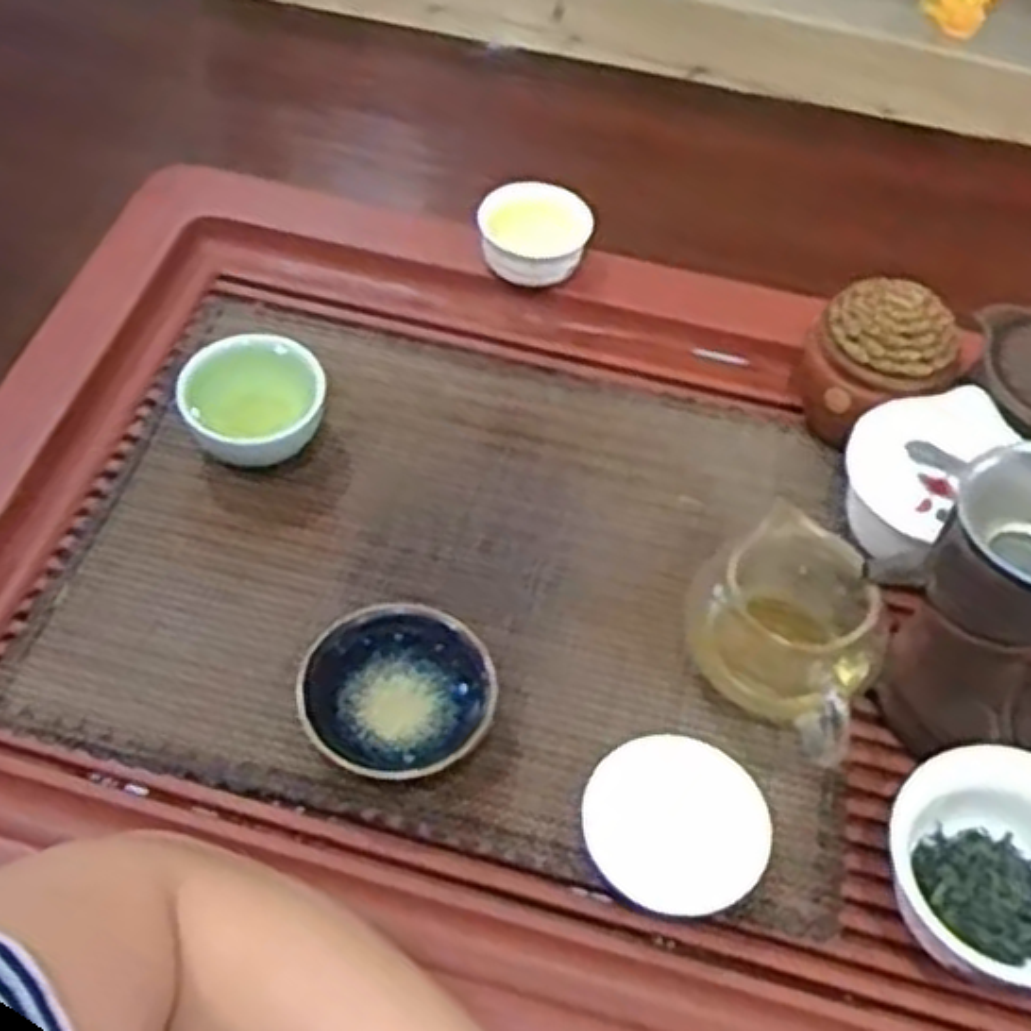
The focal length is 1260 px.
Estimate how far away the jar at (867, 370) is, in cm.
64.8
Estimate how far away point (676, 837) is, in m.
0.51
